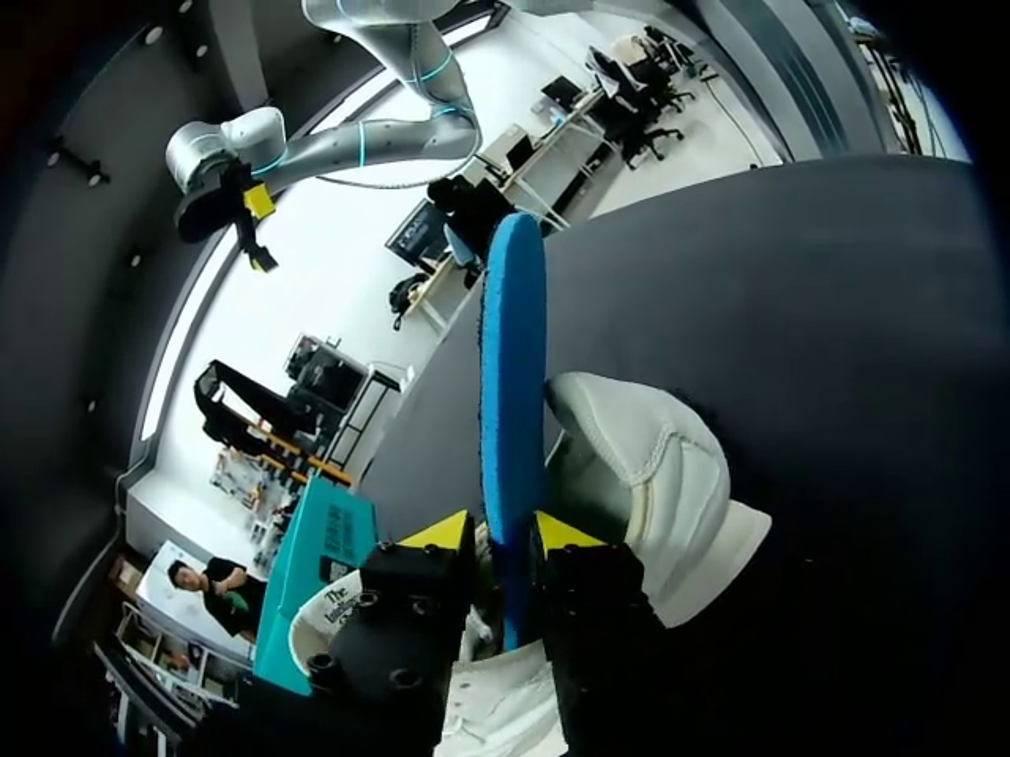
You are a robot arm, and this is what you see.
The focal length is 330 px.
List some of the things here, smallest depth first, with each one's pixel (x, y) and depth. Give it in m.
- black office chair: [628, 130], 2.209 m
- white desk: [420, 298], 2.386 m
- black computer monitor: [523, 150], 2.541 m
- black computer monitor: [422, 237], 2.721 m
- white desk: [562, 153], 3.171 m

